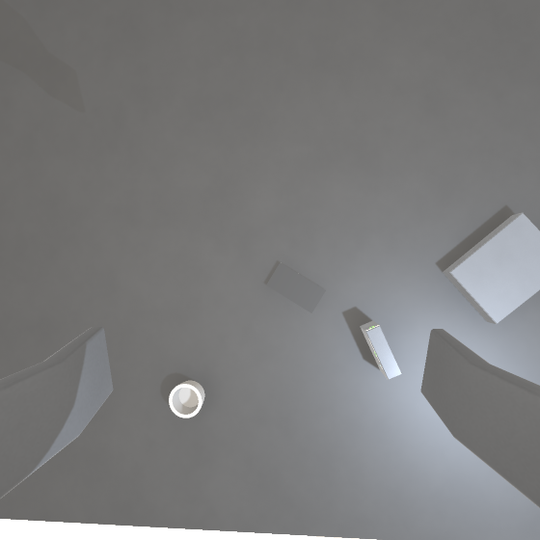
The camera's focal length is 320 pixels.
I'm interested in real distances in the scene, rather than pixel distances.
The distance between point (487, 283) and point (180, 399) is 357 millimetres.
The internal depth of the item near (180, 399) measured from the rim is 15 millimetres.
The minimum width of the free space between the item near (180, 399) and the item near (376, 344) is 191 millimetres.
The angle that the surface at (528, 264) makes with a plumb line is 90°.
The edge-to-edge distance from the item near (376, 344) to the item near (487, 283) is 91 millimetres.
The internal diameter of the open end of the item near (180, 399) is 30 millimetres.
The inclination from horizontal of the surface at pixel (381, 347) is 1°.
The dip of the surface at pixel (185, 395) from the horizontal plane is 0°.
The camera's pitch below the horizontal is 85°.
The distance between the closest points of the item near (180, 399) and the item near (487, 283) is 297 millimetres.
